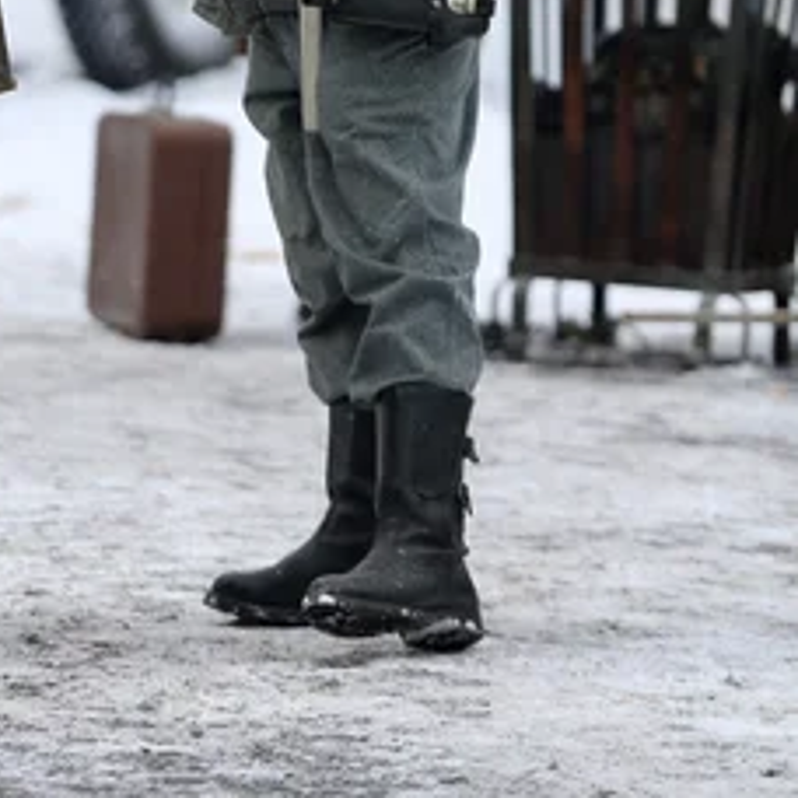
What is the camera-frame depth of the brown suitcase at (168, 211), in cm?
1826.3
